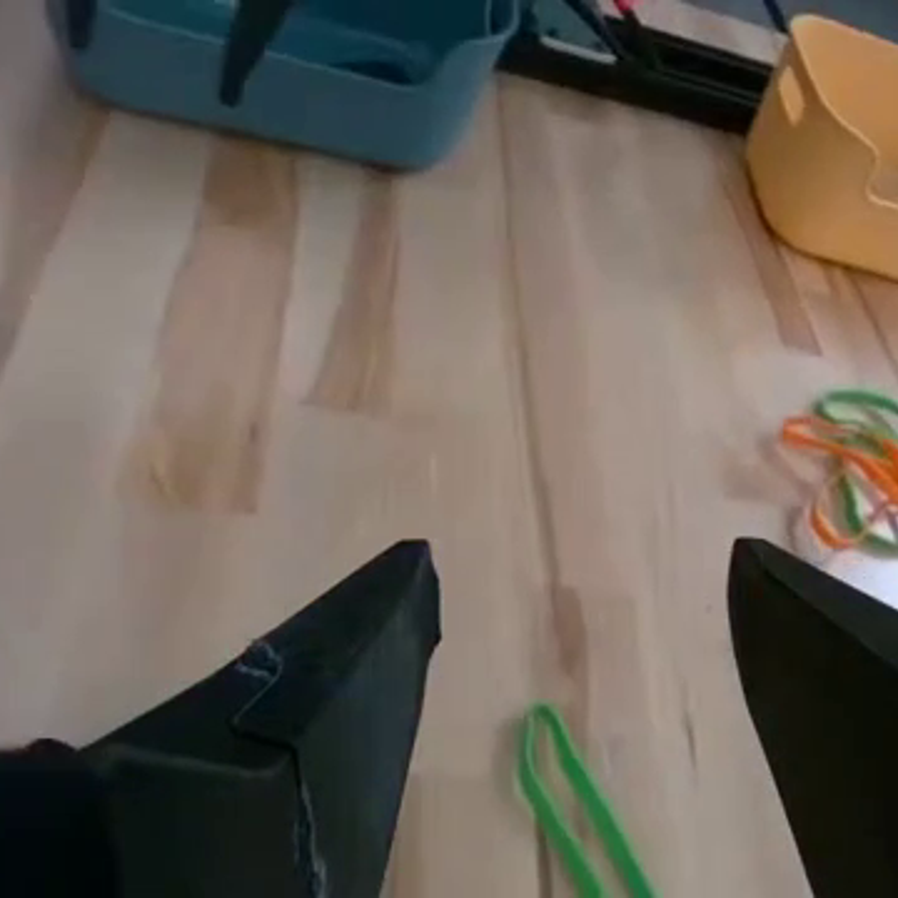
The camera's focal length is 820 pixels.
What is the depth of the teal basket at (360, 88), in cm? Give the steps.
True span ~ 17.3 cm
Edges: (83, 84), (482, 84)
Span in the image = 482 - 83 = 399 px
Distance from the camera = focal length * true span / span in the image = 820 * 17.3 / 399 = 35.6 cm
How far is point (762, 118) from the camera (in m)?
0.480
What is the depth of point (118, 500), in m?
0.252
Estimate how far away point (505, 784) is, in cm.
23.7
